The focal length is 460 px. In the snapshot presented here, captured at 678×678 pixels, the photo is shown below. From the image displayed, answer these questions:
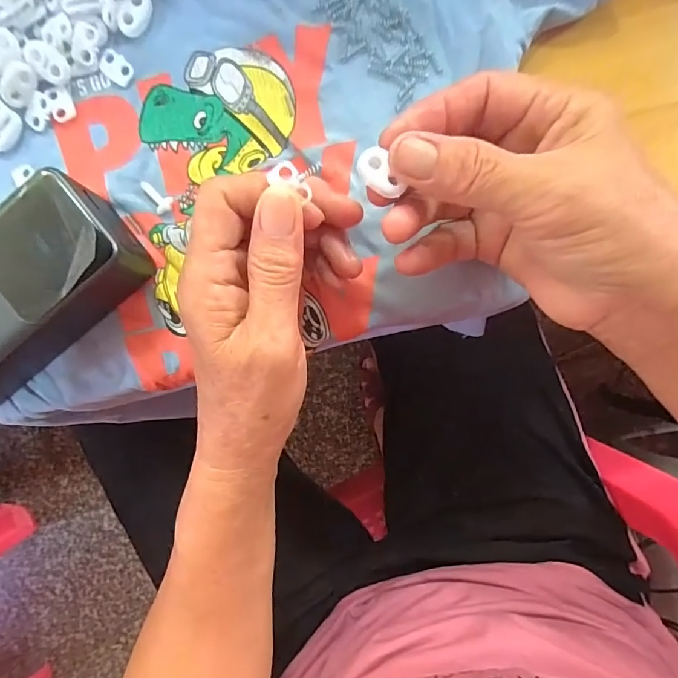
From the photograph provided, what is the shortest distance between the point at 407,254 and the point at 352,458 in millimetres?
635

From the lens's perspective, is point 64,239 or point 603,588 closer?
point 64,239

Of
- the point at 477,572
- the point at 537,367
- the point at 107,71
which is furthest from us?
the point at 537,367

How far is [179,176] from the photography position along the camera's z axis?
10.04 inches

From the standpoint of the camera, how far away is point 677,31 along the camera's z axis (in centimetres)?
26.7

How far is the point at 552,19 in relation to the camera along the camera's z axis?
0.833 ft

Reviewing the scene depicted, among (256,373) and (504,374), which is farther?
(504,374)

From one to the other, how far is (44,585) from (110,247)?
0.872 m

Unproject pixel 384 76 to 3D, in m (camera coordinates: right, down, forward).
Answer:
(0.023, -0.138, 0.259)

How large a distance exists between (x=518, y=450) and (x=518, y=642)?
154mm

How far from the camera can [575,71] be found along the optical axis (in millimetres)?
264

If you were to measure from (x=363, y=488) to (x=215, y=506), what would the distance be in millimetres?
360

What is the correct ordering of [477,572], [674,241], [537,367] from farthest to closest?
[537,367] → [477,572] → [674,241]

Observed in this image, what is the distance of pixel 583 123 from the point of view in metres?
0.189

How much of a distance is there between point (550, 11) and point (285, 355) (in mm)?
219

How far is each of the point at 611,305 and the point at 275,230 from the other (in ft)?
0.459

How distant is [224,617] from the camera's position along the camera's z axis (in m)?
0.234

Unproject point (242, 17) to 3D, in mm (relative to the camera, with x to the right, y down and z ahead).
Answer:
(-53, -169, 256)

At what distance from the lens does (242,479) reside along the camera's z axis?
21.3 centimetres

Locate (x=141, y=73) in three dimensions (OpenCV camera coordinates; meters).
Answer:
(-0.108, -0.142, 0.255)

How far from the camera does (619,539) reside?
15.02 inches

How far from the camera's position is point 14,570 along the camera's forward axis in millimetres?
766
